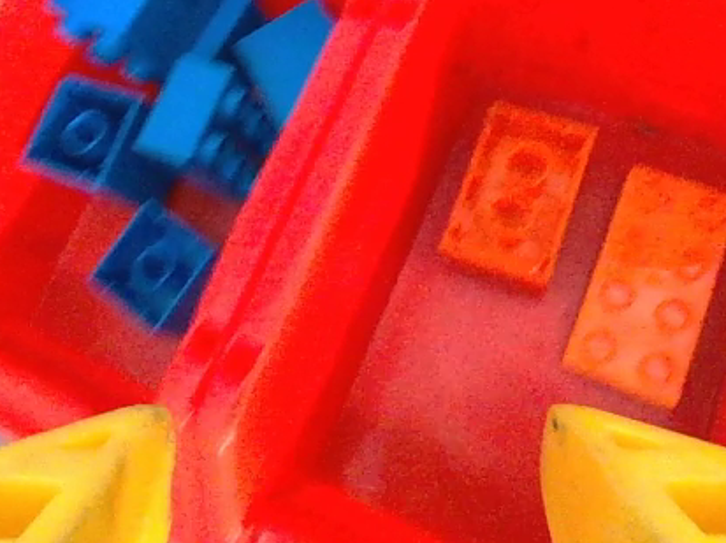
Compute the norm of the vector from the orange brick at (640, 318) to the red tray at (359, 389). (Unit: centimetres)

Somewhere around 8.6 cm.

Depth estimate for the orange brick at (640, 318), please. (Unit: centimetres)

Roughly 19.3 cm from the viewpoint.

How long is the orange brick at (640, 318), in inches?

Looks like 2.5 in.

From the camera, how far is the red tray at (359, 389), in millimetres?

About 214 mm.

